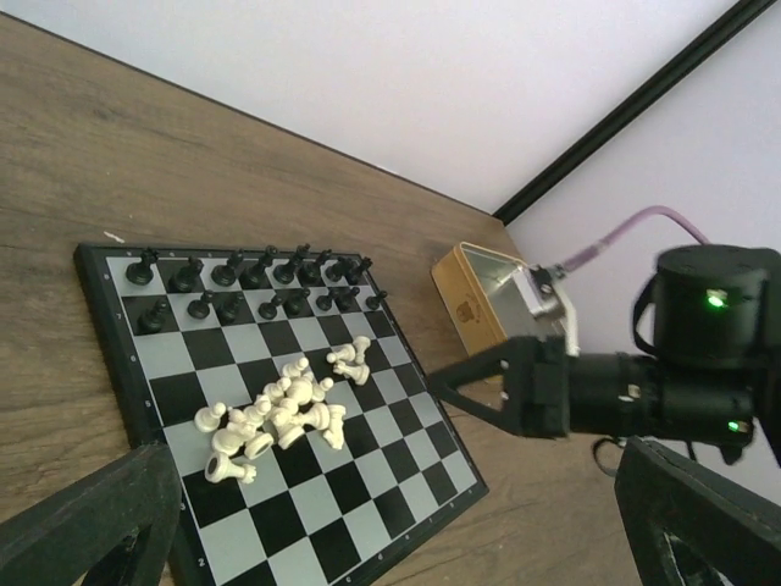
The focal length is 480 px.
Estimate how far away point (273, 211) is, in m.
0.51
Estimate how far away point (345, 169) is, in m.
0.67
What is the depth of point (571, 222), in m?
0.94
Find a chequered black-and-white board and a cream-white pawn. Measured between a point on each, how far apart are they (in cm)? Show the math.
Chequered black-and-white board: pixel (326, 515), depth ≈ 32.6 cm
Cream-white pawn: pixel (221, 469), depth ≈ 28.1 cm
Gap in the image plane ≈ 7.3 cm
Depth gap = 32.6 − 28.1 = 4.5 cm
Total distance = √(gap in the image plane² + depth gap²) = √(7.3² + 4.5²) = 8.6 cm
